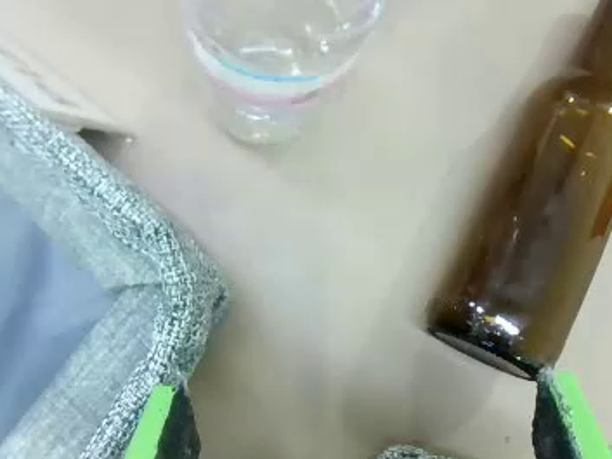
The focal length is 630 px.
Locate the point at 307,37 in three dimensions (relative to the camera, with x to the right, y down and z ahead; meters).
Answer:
(0.000, -0.046, 0.146)

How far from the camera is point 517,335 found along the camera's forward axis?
21.1 centimetres

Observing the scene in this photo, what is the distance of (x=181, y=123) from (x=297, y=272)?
0.261 feet

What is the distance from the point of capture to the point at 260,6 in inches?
5.34

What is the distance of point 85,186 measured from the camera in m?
0.15

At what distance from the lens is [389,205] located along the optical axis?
0.865ft

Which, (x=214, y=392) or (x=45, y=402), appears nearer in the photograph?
(x=45, y=402)

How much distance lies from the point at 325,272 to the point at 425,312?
4.5 cm

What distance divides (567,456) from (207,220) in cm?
17.9

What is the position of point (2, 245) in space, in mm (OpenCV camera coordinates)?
(-125, 6, 240)

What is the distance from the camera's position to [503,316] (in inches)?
8.37

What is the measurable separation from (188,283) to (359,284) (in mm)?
117

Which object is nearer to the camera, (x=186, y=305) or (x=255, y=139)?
(x=186, y=305)

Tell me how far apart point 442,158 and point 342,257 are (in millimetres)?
62

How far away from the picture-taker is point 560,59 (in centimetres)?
28.0

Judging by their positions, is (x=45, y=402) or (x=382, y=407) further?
(x=382, y=407)

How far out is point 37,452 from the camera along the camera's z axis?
211 millimetres

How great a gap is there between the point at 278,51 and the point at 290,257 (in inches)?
4.78

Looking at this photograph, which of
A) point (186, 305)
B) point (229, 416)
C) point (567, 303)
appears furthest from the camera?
point (229, 416)

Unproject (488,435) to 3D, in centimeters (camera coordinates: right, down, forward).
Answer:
(7.8, 8.9, 25.4)

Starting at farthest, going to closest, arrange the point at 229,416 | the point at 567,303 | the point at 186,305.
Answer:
the point at 229,416
the point at 567,303
the point at 186,305

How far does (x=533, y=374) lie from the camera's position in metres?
0.22

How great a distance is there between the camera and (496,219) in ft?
0.75
